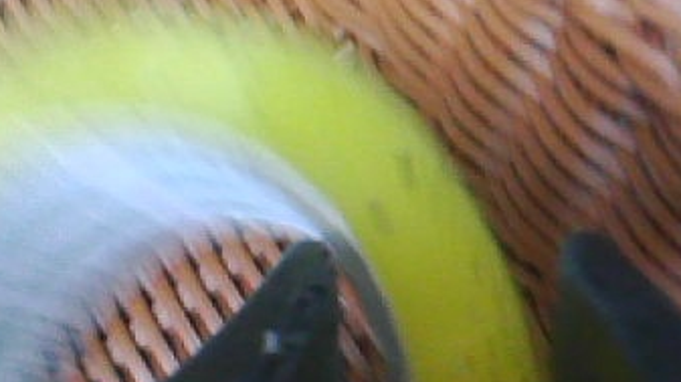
1. The blurred tape at [423, 207], left or right of the fingertips, and how much? Use mm. Digits only. Positive means left.
+2
2. How far in the gripper's pointing direction does the blurred tape at [423, 207] lie beyond the fingertips? Use mm. Digits only.
18
3. Where does the blurred tape at [423, 207] lie vertically with respect to the gripper's line of approach, according to the wrist camera? Use mm. Digits only. Use signs: + is down.
-10
